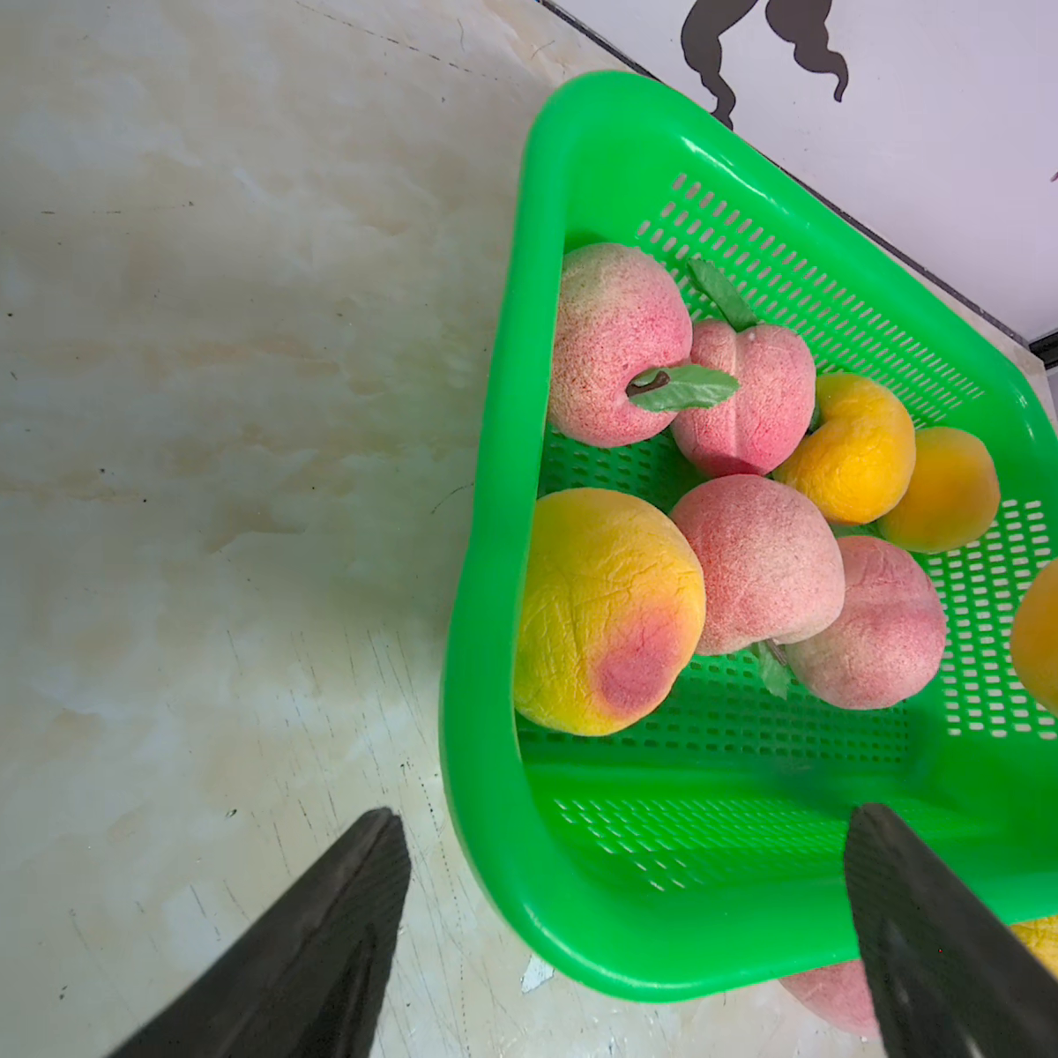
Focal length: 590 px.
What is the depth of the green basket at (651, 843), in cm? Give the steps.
True size ~ 26.4 cm
Edges: (646, 80), (826, 963)
Size in pixels = sqrt((826 - 646)**2 + (963 - 80)**2) = 901 px
Distance = focal length * true size / size in pixels = 590 * 26.4 / 901 = 17.3 cm
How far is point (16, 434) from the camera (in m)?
0.162
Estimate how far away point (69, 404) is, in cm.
17.0
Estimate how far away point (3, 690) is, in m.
0.149
